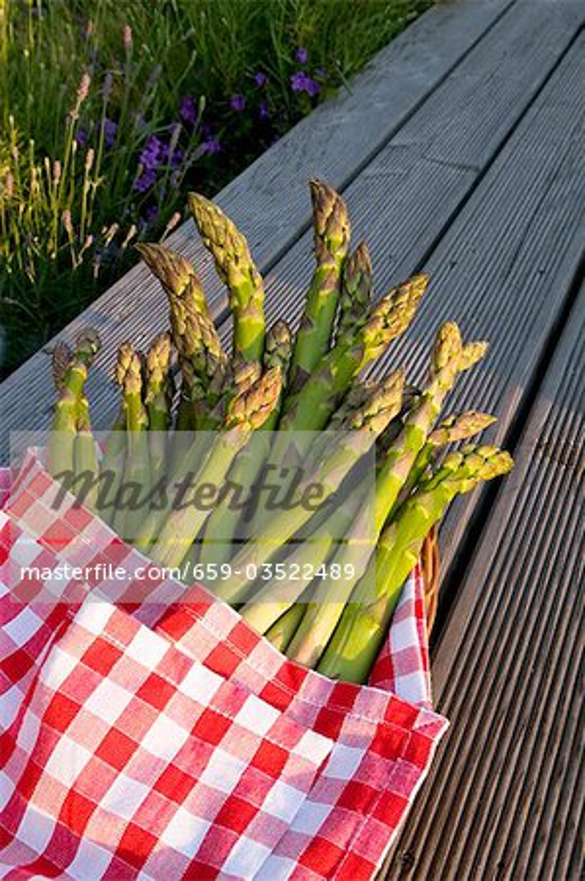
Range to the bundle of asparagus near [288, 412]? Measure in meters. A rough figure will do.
approx. 0.70 m
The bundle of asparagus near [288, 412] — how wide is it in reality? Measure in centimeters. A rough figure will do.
approx. 18 cm
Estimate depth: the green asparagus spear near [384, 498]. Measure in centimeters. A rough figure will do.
approx. 68 cm
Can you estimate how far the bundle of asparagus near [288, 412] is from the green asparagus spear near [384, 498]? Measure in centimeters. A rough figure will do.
approx. 6 cm
